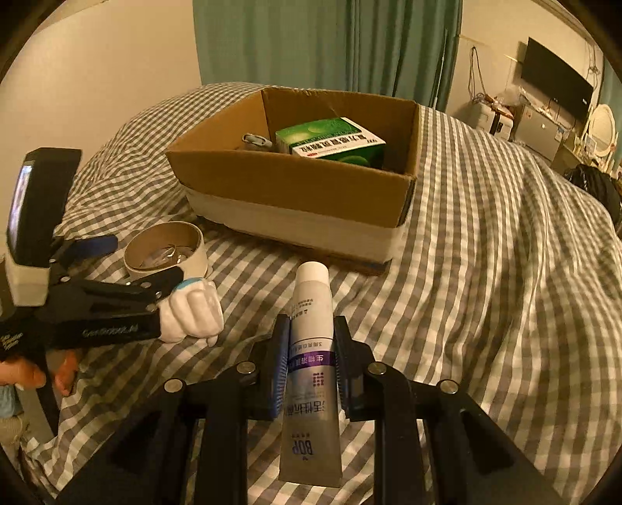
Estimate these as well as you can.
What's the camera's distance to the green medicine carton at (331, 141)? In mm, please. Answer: 198 mm.
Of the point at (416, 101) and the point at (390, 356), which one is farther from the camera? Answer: The point at (416, 101).
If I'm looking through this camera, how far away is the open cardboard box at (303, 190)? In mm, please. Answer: 151 mm.
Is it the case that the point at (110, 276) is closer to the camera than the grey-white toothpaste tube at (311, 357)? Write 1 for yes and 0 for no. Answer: 0
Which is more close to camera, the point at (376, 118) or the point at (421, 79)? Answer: The point at (376, 118).
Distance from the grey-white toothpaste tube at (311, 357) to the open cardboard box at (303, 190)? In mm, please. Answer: 103 mm.
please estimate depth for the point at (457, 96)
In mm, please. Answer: 1317 mm.
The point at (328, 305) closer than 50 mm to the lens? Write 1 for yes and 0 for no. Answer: 0
